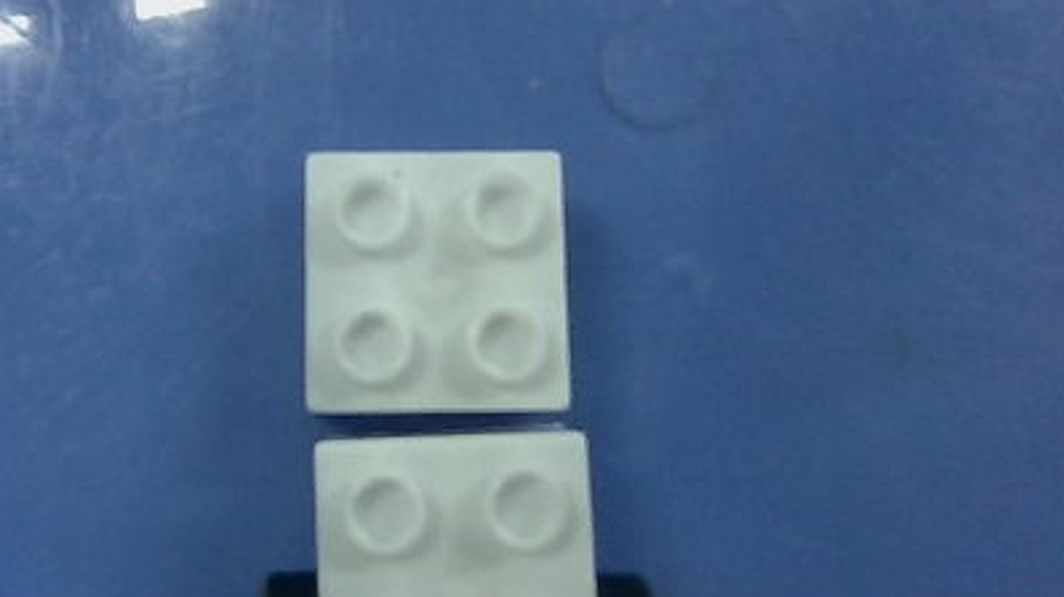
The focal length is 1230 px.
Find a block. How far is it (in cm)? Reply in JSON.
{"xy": [454, 539], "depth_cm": 14.4}
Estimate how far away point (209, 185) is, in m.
0.170
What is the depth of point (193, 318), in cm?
16.7
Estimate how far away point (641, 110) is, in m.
0.173
